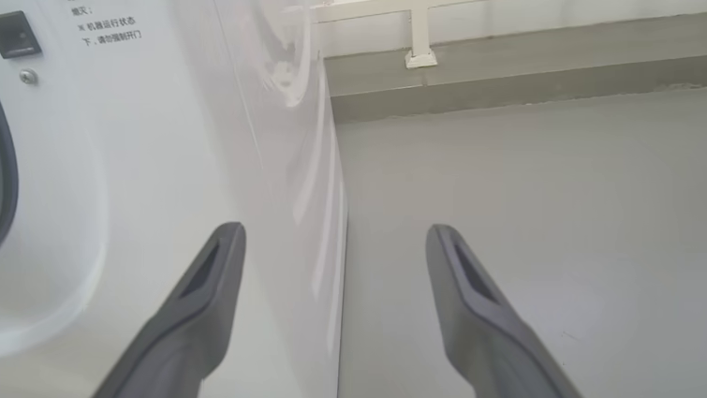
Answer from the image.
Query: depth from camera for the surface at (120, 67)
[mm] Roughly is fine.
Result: 201 mm.
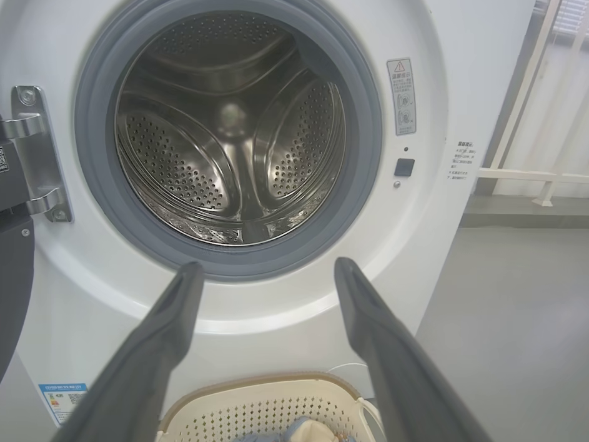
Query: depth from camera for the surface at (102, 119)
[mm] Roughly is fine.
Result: 277 mm.
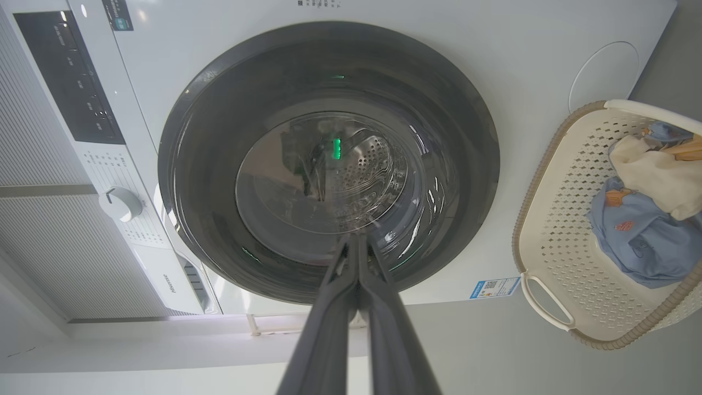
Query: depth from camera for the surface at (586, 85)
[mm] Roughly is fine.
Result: 352 mm.
